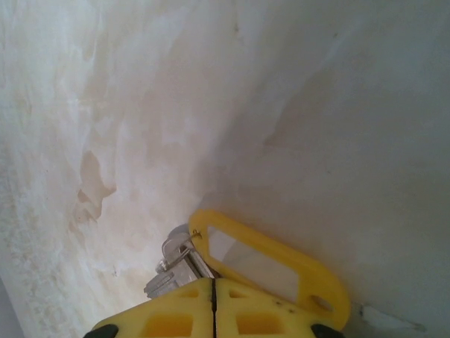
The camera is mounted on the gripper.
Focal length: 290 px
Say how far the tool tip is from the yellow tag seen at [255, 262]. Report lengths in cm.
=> That's about 2.3 cm.
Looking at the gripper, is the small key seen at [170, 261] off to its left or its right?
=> Left, I think.
